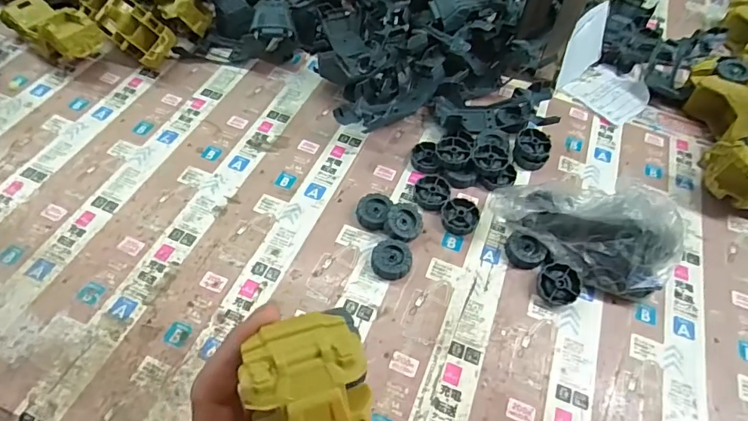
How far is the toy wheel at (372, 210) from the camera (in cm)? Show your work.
Endpoints: (380, 193), (365, 229)
Physical size ~ 3.9 cm
Apparent size = sqrt((380 - 365)**2 + (229 - 193)**2) = 39 px
Focal length ~ 470 px
Depth = focal length * physical size / apparent size = 470 * 3.9 / 39 = 47.0 cm
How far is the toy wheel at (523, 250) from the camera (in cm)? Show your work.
Endpoints: (504, 250), (548, 250)
Physical size ~ 4.3 cm
Apparent size = 548 - 504 = 44 px
Depth = focal length * physical size / apparent size = 470 * 4.3 / 44 = 45.9 cm
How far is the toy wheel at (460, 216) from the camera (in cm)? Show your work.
Endpoints: (440, 216), (480, 216)
Physical size ~ 4.1 cm
Apparent size = 480 - 440 = 40 px
Depth = focal length * physical size / apparent size = 470 * 4.1 / 40 = 48.2 cm
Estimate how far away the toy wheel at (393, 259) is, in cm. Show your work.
Endpoints: (391, 239), (391, 280)
Physical size ~ 4.0 cm
Apparent size = 280 - 239 = 41 px
Depth = focal length * physical size / apparent size = 470 * 4.0 / 41 = 45.9 cm
